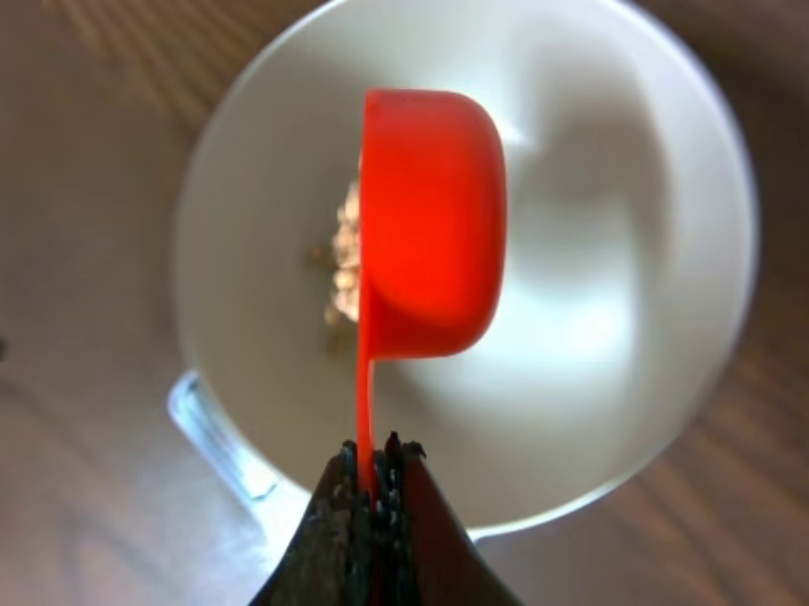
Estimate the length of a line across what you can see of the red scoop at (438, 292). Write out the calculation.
Physical span ≈ 2.6 cm
Opposite edges: (361, 291), (497, 293)
Span in pixels = sqrt((497 - 361)^2 + (293 - 291)^2) = 136 px
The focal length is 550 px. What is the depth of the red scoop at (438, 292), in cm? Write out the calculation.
Depth = focal length * physical span / span in pixels = 550 * 2.6 / 136 = 10.5 cm
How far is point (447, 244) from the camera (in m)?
0.097
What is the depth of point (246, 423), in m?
0.174
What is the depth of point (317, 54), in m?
0.181
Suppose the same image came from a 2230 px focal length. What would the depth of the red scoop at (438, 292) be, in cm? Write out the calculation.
Depth = focal length * physical span / span in pixels = 2230 * 2.6 / 136 = 42.6 cm
